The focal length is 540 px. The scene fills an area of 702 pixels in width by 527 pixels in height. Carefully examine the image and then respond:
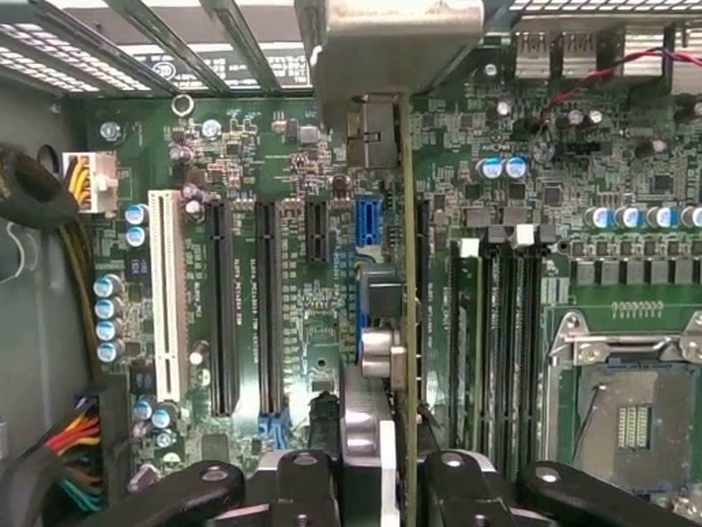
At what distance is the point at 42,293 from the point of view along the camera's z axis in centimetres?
19.9

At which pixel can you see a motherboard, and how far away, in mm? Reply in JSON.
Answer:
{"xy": [246, 161], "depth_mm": 220}

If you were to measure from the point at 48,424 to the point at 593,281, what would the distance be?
0.730 ft

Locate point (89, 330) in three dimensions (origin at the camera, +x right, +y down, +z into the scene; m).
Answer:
(-0.110, 0.028, 0.223)

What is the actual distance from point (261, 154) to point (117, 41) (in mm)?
84

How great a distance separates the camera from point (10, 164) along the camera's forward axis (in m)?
0.16

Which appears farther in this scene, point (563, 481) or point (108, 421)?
point (108, 421)

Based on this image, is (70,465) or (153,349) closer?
(70,465)

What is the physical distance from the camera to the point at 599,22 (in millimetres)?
188

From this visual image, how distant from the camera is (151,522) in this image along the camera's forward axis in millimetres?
84

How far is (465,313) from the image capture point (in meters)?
0.23

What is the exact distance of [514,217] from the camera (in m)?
0.22

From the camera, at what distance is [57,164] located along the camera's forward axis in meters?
0.21

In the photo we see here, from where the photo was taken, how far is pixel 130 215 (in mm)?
214

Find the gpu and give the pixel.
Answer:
(393, 26)

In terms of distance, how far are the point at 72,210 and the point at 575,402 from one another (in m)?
0.21

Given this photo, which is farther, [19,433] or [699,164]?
[699,164]

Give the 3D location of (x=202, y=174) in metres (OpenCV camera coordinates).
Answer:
(-0.061, -0.036, 0.219)

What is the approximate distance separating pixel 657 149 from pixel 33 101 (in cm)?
23.8
